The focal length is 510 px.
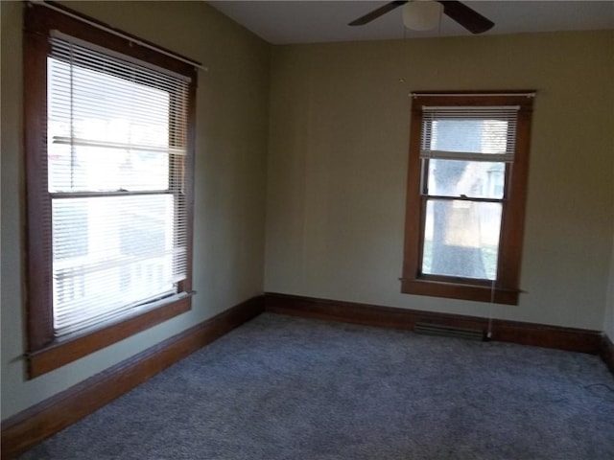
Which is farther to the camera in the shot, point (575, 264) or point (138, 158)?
point (575, 264)

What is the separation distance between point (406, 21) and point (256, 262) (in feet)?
8.89

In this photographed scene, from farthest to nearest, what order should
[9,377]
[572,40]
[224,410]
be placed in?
[572,40], [224,410], [9,377]

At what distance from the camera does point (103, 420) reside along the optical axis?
2.73 metres

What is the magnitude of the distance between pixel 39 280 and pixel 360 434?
5.90ft

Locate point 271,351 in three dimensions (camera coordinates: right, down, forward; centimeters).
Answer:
(-27, 93, 388)

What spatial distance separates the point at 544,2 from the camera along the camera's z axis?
11.2 feet

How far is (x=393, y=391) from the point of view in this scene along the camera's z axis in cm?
323

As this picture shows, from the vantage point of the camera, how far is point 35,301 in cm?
244

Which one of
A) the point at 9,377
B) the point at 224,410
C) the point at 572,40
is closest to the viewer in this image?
the point at 9,377

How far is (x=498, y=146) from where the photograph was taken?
165 inches

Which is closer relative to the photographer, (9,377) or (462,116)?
(9,377)

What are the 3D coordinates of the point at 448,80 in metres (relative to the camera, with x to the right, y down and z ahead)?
(1.20, -1.26, 4.30)

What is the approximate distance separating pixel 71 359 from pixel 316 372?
1.57 m

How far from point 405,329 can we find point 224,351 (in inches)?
65.3

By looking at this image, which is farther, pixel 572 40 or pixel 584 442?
pixel 572 40

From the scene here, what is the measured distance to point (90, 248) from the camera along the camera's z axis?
277 cm

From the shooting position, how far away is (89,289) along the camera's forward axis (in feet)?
9.13

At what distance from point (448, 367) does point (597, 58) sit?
265 centimetres

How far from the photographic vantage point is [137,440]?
2539mm

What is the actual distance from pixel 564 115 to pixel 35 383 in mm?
4087

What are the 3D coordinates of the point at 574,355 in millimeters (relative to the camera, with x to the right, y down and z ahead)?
(2119, 993, 4023)

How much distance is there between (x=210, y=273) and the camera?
401 centimetres
